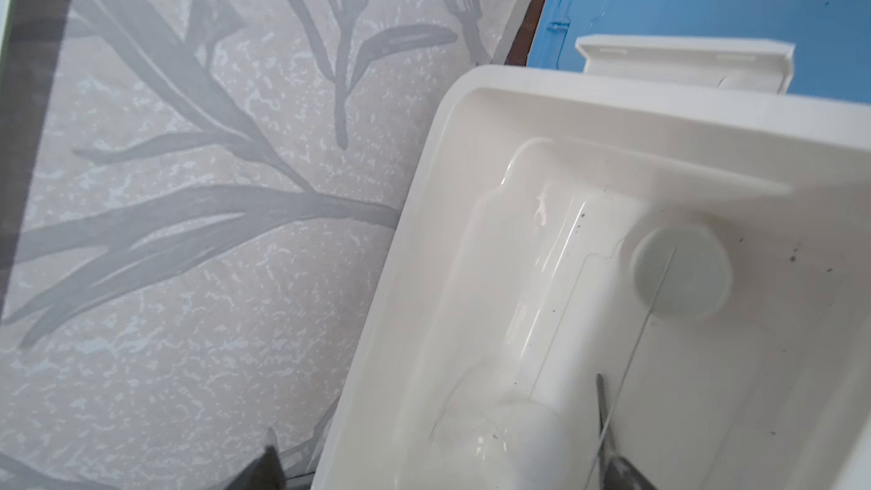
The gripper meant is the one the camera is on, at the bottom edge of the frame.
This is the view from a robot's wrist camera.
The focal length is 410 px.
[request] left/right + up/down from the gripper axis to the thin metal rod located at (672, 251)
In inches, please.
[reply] right 7.0, down 2.1
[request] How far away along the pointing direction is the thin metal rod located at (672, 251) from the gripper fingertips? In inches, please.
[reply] 8.3
